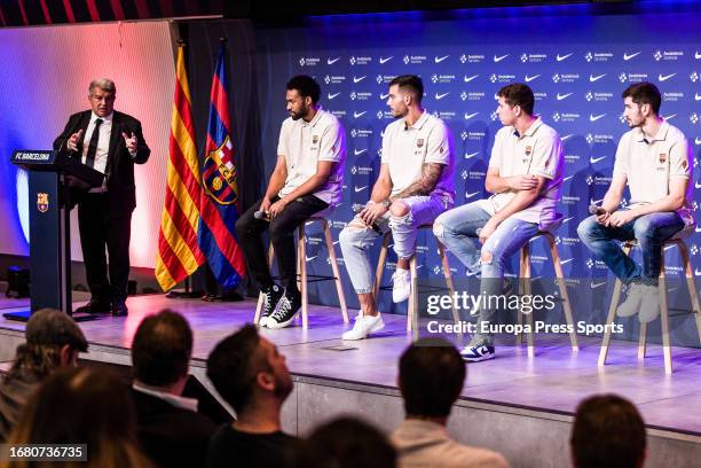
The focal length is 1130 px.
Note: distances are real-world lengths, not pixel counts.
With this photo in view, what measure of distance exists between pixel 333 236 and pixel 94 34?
2586 millimetres

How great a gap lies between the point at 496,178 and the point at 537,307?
109 centimetres

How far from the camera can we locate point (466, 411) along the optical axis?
15.5 feet

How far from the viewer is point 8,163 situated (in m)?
9.46

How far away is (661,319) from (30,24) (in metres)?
5.87

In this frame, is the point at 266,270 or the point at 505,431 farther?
the point at 266,270

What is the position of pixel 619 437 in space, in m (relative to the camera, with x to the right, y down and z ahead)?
(0.54, 0.41, 2.29)

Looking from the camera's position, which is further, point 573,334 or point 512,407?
point 573,334

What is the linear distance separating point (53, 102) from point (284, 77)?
91.3 inches

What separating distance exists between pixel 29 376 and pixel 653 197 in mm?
3477

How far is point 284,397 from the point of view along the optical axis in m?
2.79

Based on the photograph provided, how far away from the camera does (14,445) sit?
2137 mm

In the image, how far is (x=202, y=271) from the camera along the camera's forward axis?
8.27 meters

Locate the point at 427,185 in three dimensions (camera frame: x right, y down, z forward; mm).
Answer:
(430, -271, 6293)

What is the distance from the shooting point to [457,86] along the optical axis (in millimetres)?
7059

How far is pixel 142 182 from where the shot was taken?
859cm

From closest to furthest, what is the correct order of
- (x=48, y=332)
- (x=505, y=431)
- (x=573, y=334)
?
(x=48, y=332)
(x=505, y=431)
(x=573, y=334)

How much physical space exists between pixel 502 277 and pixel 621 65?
1.44 metres

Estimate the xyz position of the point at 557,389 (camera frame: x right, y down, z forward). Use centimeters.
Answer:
(92, 69, 502)

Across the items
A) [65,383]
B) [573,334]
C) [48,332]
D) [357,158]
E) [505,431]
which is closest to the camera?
[65,383]

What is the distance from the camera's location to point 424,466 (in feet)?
8.12

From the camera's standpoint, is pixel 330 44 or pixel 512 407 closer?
pixel 512 407

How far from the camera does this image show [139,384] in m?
3.02
